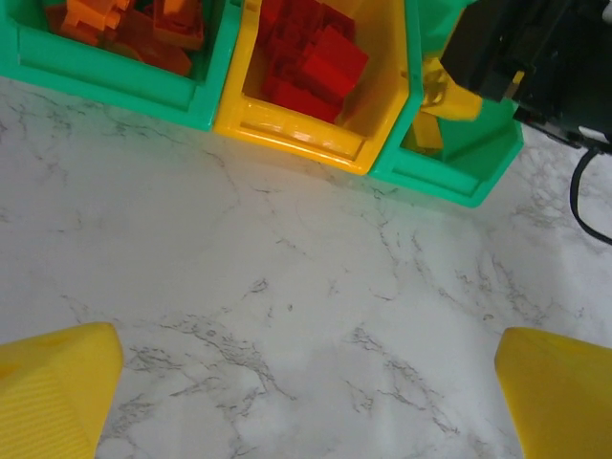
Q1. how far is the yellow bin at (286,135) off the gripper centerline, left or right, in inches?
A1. 0.7 in left

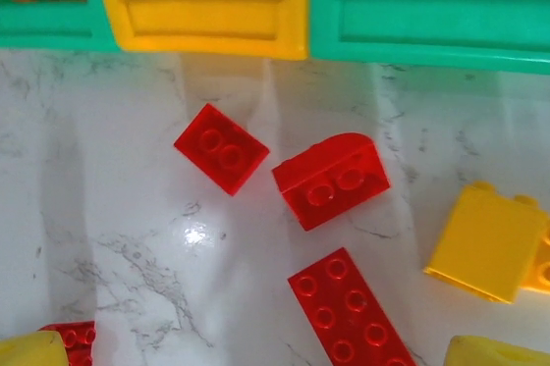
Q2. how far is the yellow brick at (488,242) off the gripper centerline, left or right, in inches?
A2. 3.6 in right

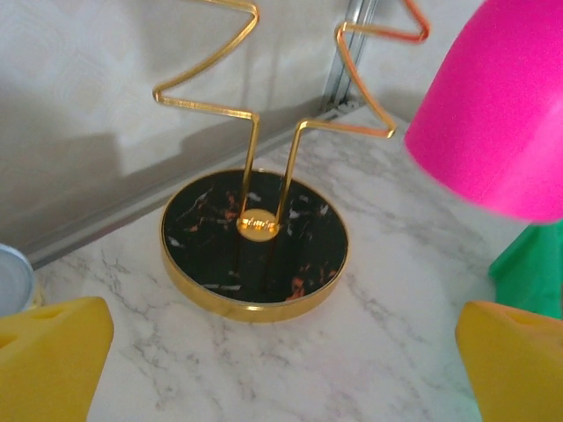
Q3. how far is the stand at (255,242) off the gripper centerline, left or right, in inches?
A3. 0.9 in left

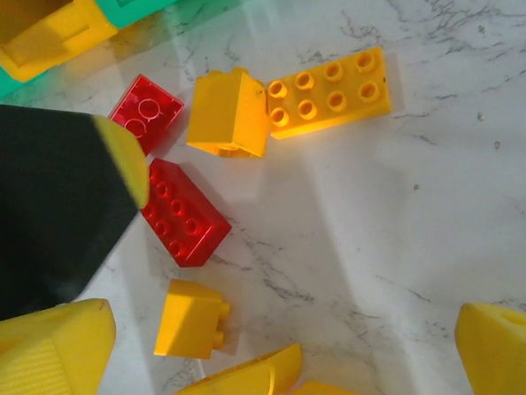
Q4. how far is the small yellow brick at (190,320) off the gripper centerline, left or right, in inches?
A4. 1.9 in left

